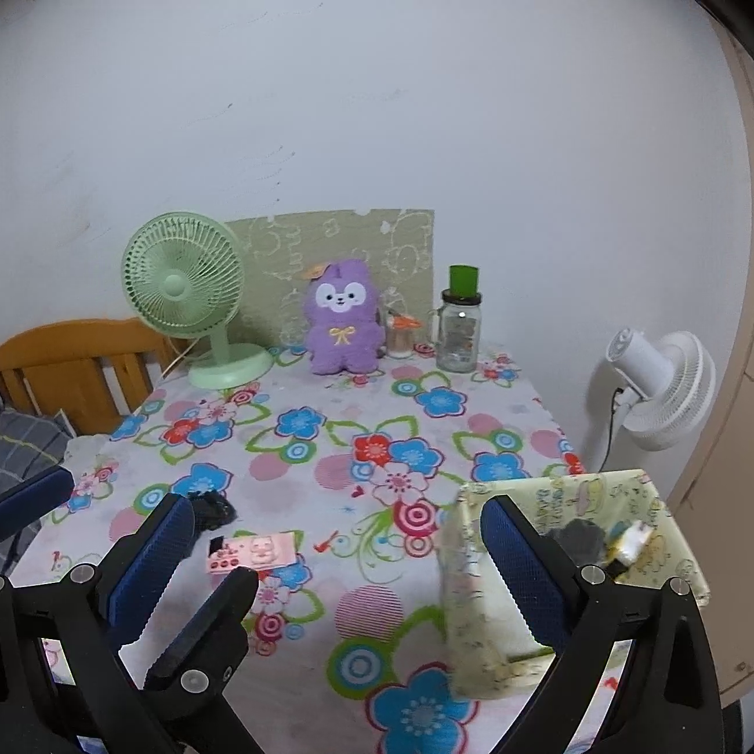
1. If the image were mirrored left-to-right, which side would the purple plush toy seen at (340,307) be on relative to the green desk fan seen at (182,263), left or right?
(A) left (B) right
(A) left
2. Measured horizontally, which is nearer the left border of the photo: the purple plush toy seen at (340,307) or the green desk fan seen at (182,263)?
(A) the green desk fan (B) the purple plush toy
(A) the green desk fan
